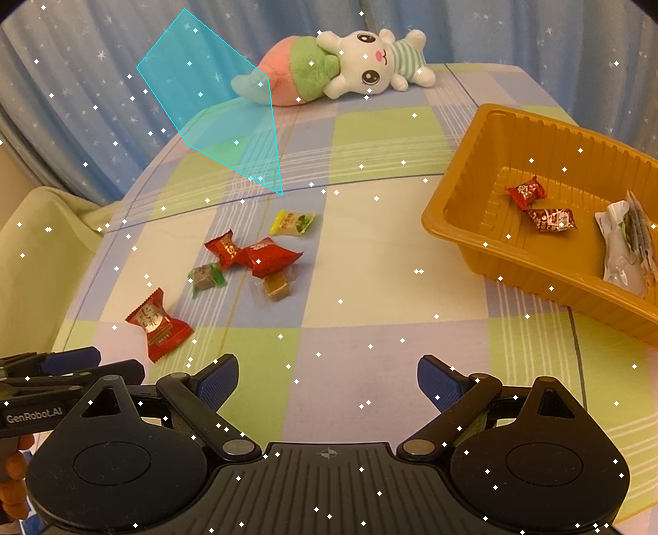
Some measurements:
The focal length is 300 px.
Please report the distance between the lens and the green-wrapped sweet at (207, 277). Its depth is about 0.293 m.
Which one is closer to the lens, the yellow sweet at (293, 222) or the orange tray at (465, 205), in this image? The nearer one is the orange tray.
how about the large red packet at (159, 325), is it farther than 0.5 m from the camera no
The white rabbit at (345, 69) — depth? About 0.416 m from the camera.
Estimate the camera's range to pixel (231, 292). Pixel (231, 292) sits about 0.291 m away.
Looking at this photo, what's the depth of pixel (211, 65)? The depth is 0.611 m.
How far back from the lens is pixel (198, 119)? Pixel (198, 119) sits about 0.637 m away.
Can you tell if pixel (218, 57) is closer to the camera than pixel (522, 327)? no
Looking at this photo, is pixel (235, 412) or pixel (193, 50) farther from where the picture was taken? I'd go with pixel (193, 50).
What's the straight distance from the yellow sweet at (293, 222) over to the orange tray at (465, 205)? Around 0.165 m.
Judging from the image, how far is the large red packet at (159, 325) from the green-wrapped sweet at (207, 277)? Around 0.068 m.
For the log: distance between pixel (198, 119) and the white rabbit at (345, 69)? Close to 0.412 m.
